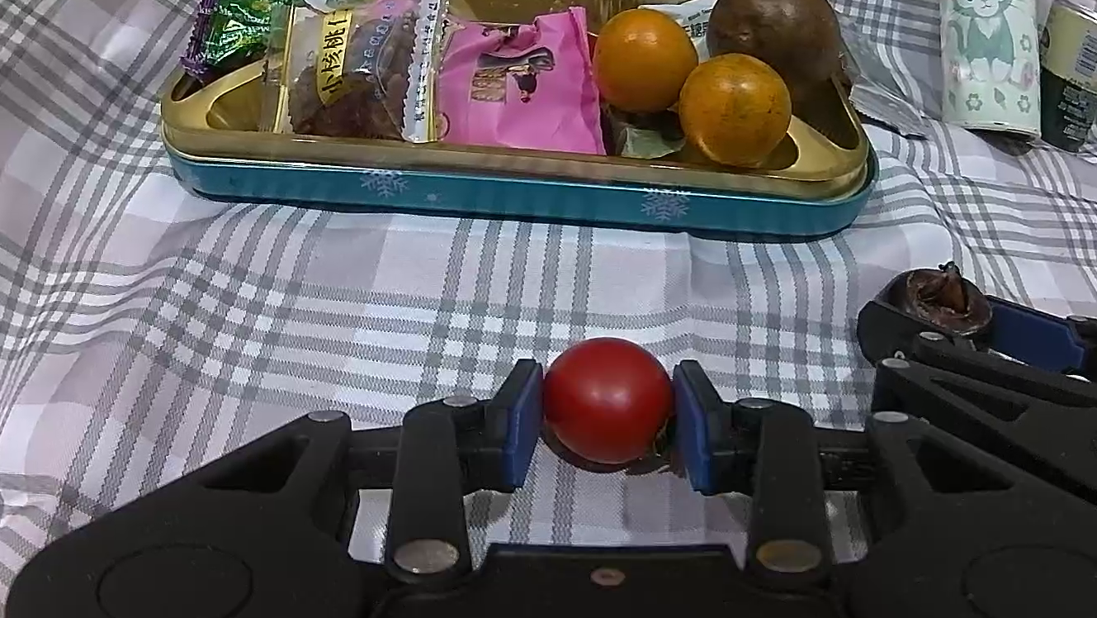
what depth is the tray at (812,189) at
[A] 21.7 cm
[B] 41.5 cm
A
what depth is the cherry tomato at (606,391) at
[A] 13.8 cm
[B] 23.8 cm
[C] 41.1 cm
A
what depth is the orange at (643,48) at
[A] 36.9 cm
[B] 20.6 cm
B
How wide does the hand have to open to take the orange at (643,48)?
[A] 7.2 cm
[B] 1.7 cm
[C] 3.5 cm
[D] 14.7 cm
C
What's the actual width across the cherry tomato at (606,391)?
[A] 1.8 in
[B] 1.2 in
B
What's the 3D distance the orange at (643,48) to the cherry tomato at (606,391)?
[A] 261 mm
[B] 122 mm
B
